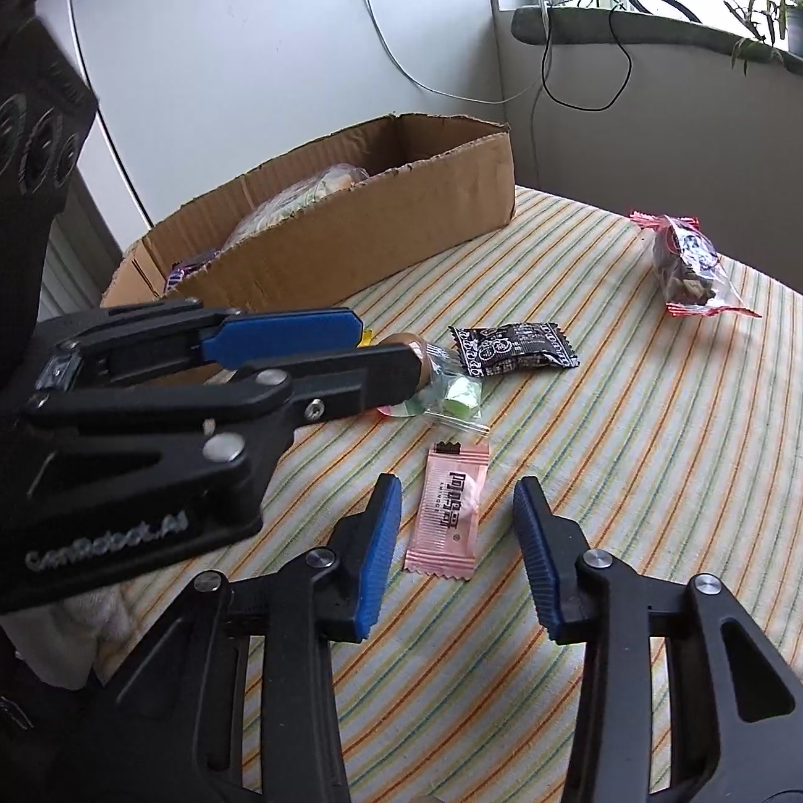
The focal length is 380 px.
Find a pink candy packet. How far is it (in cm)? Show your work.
Position in the image: (442, 545)
Endpoints: (420, 504), (479, 512)
Size in pixels = √((479 − 420)² + (512 − 504)²) = 60 px
Actual size ≈ 2.0 cm
Distance = focal length × actual size / size in pixels = 380 × 2.0 / 60 = 12.7 cm
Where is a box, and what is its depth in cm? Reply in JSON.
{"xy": [438, 188], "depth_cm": 18.0}
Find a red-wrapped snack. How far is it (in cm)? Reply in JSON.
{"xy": [696, 285], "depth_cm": 15.1}
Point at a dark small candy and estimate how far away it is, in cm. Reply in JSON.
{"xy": [511, 346], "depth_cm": 15.3}
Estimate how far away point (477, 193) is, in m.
0.198
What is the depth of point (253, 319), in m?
0.113
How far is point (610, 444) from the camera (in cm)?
13.3
